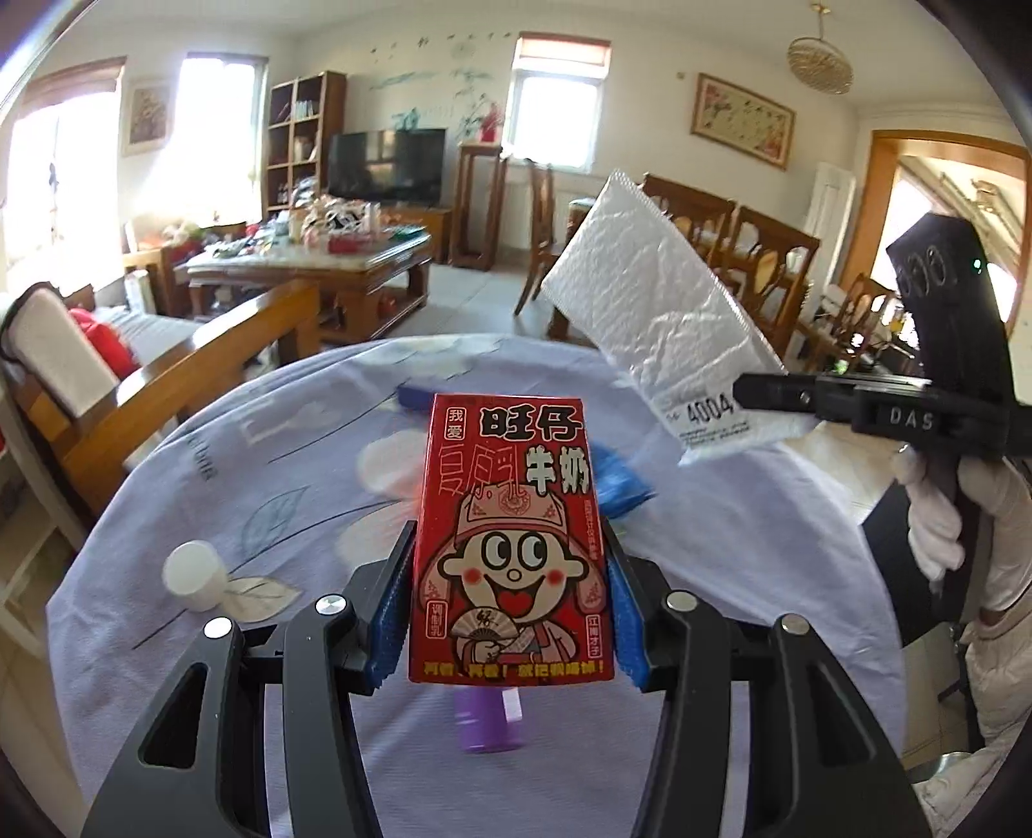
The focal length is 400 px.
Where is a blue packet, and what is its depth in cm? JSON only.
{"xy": [616, 481], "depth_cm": 23.7}
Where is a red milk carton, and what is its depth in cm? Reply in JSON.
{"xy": [510, 548], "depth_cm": 10.0}
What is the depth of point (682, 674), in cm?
5.6
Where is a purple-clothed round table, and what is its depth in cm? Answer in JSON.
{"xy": [291, 465], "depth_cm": 24.5}
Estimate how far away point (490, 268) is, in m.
3.15
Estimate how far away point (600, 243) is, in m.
0.19
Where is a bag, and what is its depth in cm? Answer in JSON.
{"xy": [652, 323], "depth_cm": 19.2}
